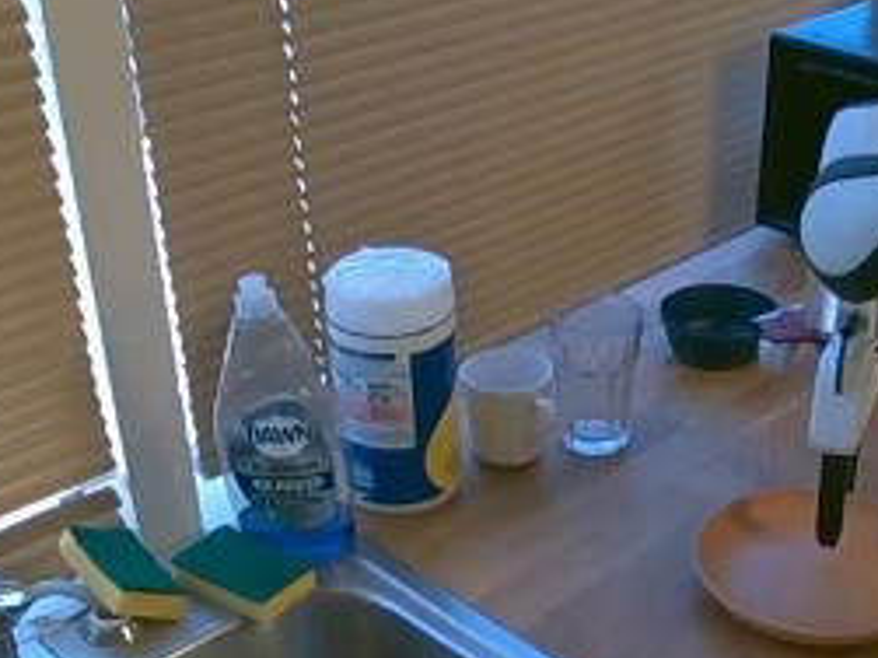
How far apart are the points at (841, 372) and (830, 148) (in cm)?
17.2
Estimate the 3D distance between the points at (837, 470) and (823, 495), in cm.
2.6
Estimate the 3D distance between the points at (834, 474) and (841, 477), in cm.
0.6
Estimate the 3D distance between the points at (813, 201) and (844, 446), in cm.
19.4
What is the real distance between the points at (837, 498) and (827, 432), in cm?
9.0
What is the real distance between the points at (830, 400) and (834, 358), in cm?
3.4
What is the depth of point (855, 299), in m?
0.97
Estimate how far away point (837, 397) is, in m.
1.04
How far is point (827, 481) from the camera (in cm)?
111.5
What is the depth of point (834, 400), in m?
1.04
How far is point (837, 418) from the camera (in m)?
1.05
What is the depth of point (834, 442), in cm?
105.1
